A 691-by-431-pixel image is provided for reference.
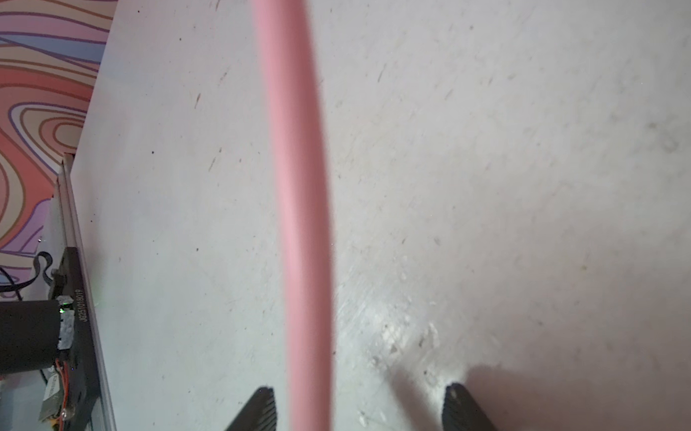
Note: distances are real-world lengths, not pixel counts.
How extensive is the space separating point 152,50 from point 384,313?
1.091 ft

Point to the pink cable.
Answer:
[299,174]

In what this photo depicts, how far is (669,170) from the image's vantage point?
7.1 centimetres

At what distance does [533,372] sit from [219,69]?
0.747 feet

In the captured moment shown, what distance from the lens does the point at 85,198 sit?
1.406 ft

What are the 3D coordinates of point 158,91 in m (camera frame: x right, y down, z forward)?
(-0.160, -0.101, 0.296)

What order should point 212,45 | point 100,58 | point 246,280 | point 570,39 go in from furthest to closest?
point 100,58 → point 212,45 → point 246,280 → point 570,39

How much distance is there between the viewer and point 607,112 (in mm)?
79

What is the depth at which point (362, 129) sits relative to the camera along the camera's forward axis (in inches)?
5.18

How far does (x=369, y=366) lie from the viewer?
118 millimetres

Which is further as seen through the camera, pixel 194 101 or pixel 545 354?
pixel 194 101

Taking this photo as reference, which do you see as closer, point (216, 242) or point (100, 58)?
point (216, 242)

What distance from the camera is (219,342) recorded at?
184 millimetres

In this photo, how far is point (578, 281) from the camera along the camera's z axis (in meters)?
0.080

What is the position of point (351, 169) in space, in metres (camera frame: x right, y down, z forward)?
(0.002, -0.017, 0.133)

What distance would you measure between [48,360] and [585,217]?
0.445m

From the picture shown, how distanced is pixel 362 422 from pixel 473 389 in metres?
0.044

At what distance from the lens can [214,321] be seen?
0.624ft
